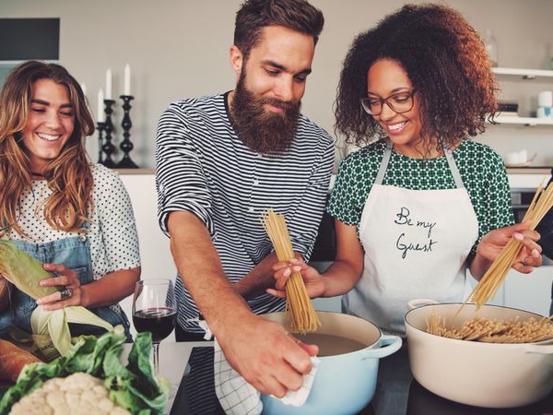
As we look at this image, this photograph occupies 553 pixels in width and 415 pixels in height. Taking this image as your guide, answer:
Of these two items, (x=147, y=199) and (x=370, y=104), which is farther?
(x=147, y=199)

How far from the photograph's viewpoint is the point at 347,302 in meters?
1.48

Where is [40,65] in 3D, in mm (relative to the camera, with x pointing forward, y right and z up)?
(1505, -739, 446)

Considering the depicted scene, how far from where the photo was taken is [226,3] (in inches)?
126

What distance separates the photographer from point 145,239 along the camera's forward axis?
2.74 metres

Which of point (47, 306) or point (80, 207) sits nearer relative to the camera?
point (47, 306)

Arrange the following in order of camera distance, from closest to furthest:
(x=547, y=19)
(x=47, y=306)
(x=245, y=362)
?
1. (x=245, y=362)
2. (x=47, y=306)
3. (x=547, y=19)

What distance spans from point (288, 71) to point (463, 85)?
49 cm

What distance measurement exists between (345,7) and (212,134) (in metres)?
2.39

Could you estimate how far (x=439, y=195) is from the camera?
51.9 inches

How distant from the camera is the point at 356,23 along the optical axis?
3311 millimetres

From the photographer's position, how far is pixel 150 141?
129 inches

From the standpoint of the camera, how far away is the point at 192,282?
793 millimetres

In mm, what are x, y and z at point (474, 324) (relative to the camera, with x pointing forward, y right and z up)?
(778, 325, -191)

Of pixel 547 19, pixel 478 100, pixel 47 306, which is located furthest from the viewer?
pixel 547 19

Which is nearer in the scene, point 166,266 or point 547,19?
point 166,266

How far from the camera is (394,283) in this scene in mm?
1335

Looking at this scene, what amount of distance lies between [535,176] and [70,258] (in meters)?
2.76

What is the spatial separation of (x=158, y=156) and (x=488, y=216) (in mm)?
911

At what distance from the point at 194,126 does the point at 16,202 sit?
0.61m

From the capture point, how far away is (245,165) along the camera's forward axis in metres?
1.36

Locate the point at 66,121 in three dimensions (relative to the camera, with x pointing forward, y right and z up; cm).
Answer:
(152, -66, 27)

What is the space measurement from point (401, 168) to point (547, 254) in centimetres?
84
